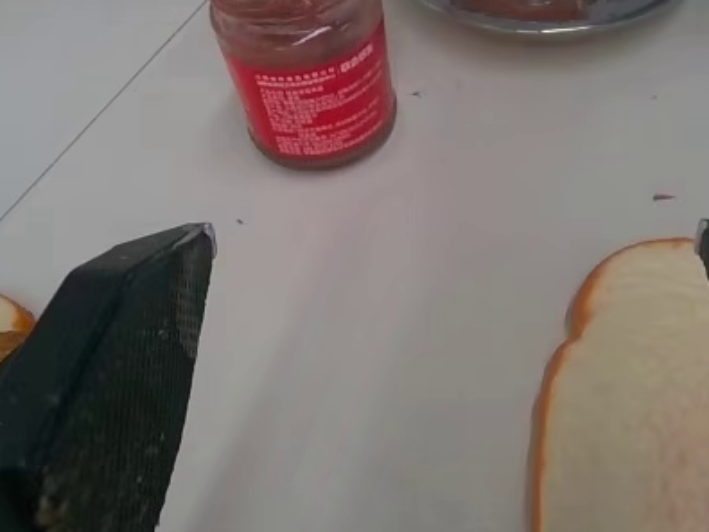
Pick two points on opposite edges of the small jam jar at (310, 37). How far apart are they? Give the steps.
Physical size ≈ 5.2 cm
Endpoints: (227, 62), (382, 16)
Size in the image = sqrt((382 - 227)^2 + (62 - 16)^2) = 162 px
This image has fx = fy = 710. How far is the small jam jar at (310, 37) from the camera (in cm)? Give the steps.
Depth = focal length * physical size / size in the image = 710 * 5.2 / 162 = 22.8 cm
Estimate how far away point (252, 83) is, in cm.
22.9
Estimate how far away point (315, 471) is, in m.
0.188
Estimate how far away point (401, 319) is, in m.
0.216
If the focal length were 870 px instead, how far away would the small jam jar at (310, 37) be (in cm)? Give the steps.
Depth = focal length * physical size / size in the image = 870 * 5.2 / 162 = 27.9 cm
